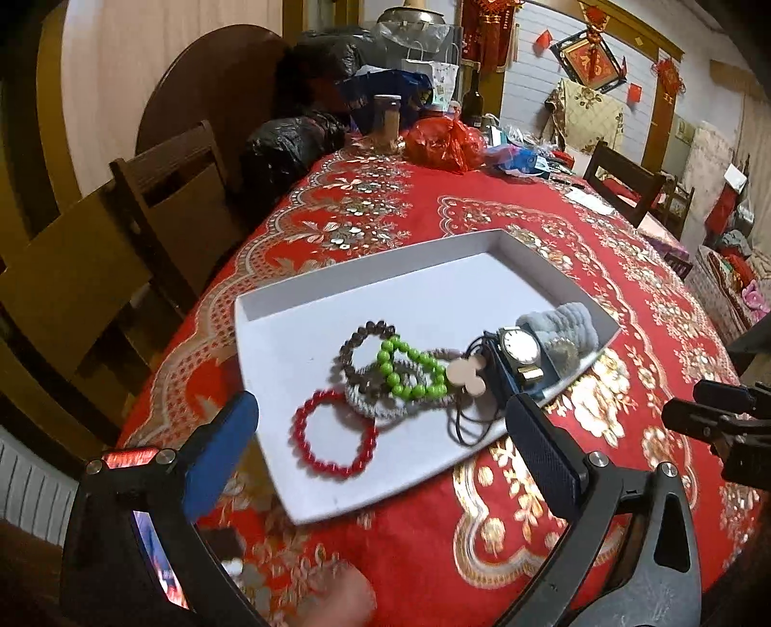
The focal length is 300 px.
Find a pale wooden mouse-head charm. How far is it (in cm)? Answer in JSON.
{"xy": [465, 372], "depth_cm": 22.4}
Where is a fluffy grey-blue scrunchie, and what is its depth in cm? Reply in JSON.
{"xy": [561, 328], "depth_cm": 23.5}
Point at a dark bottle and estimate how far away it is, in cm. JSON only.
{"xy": [472, 100], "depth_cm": 76.8}
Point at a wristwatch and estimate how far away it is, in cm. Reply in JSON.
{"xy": [521, 348], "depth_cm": 21.4}
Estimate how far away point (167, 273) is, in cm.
57.9
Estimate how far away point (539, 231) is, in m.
0.45
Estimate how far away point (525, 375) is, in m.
0.20
